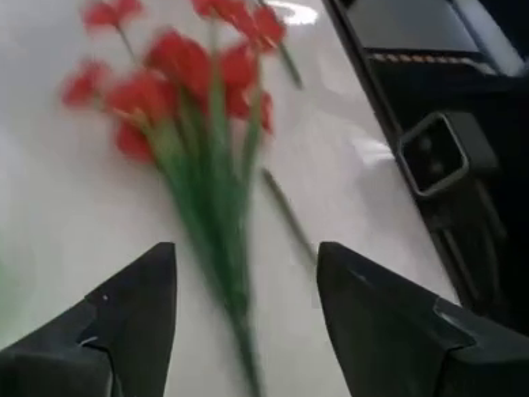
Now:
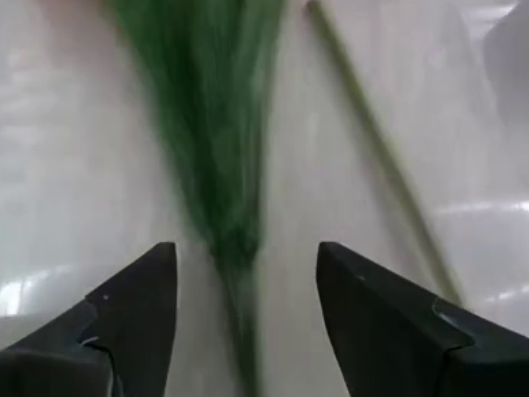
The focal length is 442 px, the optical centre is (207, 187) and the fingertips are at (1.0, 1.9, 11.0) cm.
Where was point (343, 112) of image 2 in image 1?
[287, 232]
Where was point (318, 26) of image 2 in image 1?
[269, 184]
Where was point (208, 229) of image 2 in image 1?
[224, 295]
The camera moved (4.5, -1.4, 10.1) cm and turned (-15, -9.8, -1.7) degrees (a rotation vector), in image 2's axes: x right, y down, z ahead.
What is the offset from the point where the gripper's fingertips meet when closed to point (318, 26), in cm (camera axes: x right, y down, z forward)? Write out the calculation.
In image 1: (269, 184)
Lens distortion: small
Without the rotation = (269, 184) rotated by (15, 9.8, 1.7) degrees = (355, 66)
Shift in y = 66 − 26 = 40 px
Pixels from centre = 66 − 187 = -121 px
Depth = (focal length × move down − pixels from centre × move ahead) ÷ shift = (442 × (-1.4) − (-121) × 10.1) ÷ 40 = (-618.8 − (-1222.1)) ÷ 40 = 603.3 ÷ 40 = 15.1 cm
Right of the camera = (x − centre x) × depth ÷ focal length = (318 − 207) × 15.1 ÷ 442 = 3.8 cm
Down from the camera = (y − centre y) × depth ÷ focal length = (26 − 187) × 15.1 ÷ 442 = -5.5 cm
From the fingertips = (right, down, depth) − fingertips = (3.8, -5.5, 15.1) − (1.0, 1.9, 11.0) = (2.8, -7.4, 4.1) cm
Between the fingers? no
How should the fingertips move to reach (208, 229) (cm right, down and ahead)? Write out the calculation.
In image 1: (224, 295)
Lens distortion: small
Without the rotation = (224, 295) rotated by (15, 9.8, 1.7) degrees = (298, 180)
Shift in x = 298 − 208 = 90 px
Pixels from centre = 298 − 207 = 91 px
Depth = (focal length × move right − pixels from centre × move ahead) ÷ shift = (442 × 4.5 − 91 × 10.1) ÷ 90 = (1989 − 919.1) ÷ 90 = 1069.9 ÷ 90 = 11.9 cm
Right of the camera = (x − centre x) × depth ÷ focal length = (208 − 207) × 11.9 ÷ 442 = 0.0 cm
Down from the camera = (y − centre y) × depth ÷ focal length = (229 − 187) × 11.9 ÷ 442 = 1.1 cm
From the fingertips = (right, down, depth) − fingertips = (0.0, 1.1, 11.9) − (1.0, 1.9, 11.0) = (-1.0, -0.8, 0.9) cm
Between the fingers? maybe
